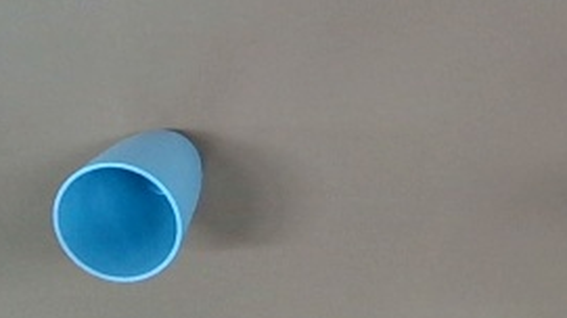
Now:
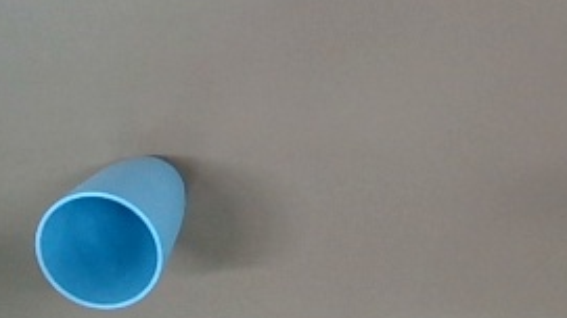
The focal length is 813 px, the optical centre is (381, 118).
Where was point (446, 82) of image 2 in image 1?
[471, 66]
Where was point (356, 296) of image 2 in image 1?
[369, 278]
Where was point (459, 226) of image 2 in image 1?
[476, 212]
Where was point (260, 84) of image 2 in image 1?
[282, 61]
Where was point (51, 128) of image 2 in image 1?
[67, 98]
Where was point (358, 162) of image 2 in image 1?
[378, 143]
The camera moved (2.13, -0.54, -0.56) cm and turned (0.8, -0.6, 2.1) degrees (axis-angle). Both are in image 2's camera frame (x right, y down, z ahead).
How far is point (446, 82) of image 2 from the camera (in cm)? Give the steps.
In image 1: (471, 66)
Lens distortion: small
Corrected for the turn = (471, 66) rotated by (-0.8, 0.6, -2.1) degrees = (478, 74)
Disparity in x = 478 − 446 = 32 px
Pixels from centre = 478 − 381 = 97 px
Depth = (focal length × move right − pixels from centre × move ahead) ÷ disparity = (813 × 2.13 − 97 × (-0.56)) ÷ 32 = (1731.69 − (-54.32)) ÷ 32 = 1786.01 ÷ 32 = 55.8 cm
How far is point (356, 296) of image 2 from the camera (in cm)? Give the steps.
In image 1: (369, 278)
Lens distortion: small
Corrected for the turn = (369, 278) rotated by (-0.8, 0.6, -2.1) degrees = (384, 290)
Disparity in x = 384 − 356 = 28 px
Pixels from centre = 384 − 381 = 3 px
Depth = (focal length × move right − pixels from centre × move ahead) ÷ disparity = (813 × 2.13 − 3 × (-0.56)) ÷ 28 = (1731.69 − (-1.68)) ÷ 28 = 1733.37 ÷ 28 = 61.9 cm
